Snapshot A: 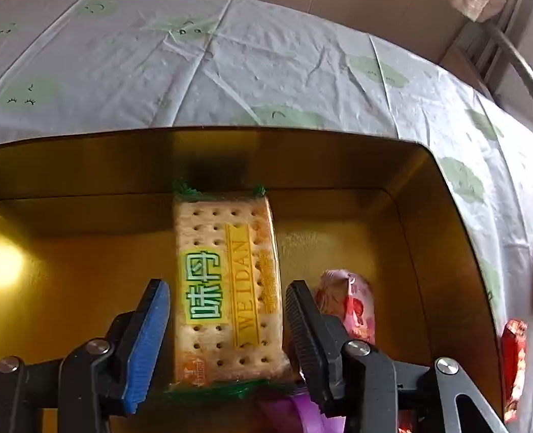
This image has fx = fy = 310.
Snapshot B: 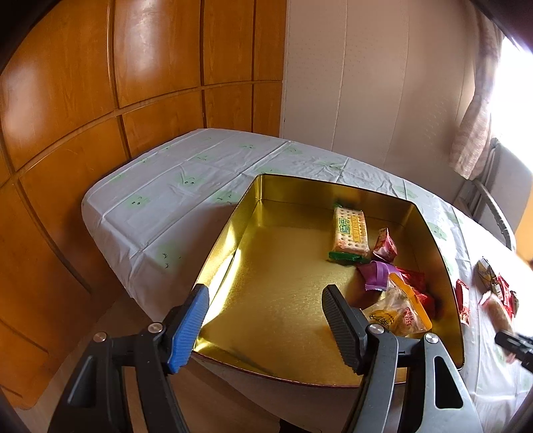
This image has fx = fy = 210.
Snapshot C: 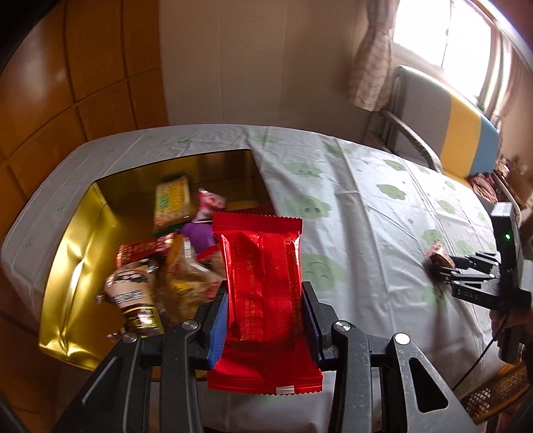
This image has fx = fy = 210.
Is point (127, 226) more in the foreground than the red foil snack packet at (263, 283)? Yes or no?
No.

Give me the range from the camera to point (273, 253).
Approximately 11.6 cm.

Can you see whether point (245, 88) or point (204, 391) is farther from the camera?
Point (245, 88).

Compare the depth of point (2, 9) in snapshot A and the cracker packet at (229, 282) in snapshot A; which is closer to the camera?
The cracker packet at (229, 282) in snapshot A.

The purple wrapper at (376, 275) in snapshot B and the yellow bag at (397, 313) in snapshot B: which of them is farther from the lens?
The purple wrapper.

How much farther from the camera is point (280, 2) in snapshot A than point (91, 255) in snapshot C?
80.0 cm.

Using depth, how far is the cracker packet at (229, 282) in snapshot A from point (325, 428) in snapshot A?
Approximately 7.8 cm.

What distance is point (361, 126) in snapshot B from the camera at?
Approximately 110.1 cm.

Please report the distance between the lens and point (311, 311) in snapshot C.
Approximately 8.8 cm.

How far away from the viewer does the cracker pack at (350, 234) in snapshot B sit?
Approximately 26.5 cm.

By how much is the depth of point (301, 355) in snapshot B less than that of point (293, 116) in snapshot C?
101.3 cm.

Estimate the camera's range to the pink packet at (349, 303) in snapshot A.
Approximately 13.0 cm.

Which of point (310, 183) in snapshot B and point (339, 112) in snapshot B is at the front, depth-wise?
Point (310, 183) in snapshot B.

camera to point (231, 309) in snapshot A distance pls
Approximately 13.1 cm.

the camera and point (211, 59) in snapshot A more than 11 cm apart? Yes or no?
Yes.

